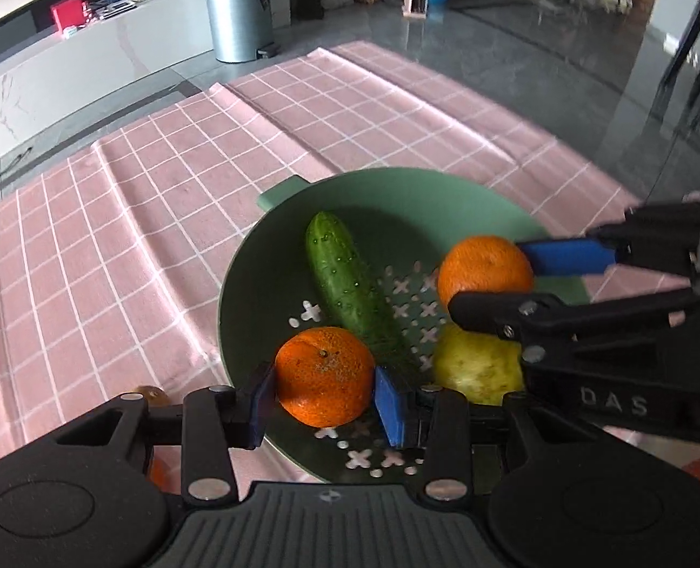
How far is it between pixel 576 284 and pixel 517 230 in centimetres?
5.3

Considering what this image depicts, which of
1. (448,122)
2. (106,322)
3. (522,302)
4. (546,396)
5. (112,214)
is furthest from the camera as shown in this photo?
(448,122)

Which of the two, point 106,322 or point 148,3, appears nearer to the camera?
point 106,322

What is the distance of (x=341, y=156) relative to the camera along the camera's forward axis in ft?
1.243

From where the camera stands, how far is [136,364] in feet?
0.813

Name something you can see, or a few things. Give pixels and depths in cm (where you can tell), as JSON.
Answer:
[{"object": "small brown fruit", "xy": [148, 393]}, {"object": "green colander bowl", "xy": [462, 197], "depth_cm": 24.9}, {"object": "dark floor", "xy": [543, 56], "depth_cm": 158.0}]

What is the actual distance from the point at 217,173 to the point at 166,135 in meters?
0.108

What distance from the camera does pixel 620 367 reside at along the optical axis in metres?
0.084

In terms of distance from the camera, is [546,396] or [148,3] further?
[148,3]

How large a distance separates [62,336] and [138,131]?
27.0 cm

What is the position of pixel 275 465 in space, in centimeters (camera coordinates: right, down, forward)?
(-4.3, 10.7, 21.7)

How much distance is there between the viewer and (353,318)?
21.7cm

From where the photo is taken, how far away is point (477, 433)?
9.5 centimetres

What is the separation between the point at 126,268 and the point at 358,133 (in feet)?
0.868

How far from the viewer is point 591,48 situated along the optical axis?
5.992 ft

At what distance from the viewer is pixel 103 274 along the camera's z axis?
0.952ft

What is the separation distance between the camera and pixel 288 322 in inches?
10.15

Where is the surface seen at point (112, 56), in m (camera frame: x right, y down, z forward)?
(-0.890, -0.864, 1.154)
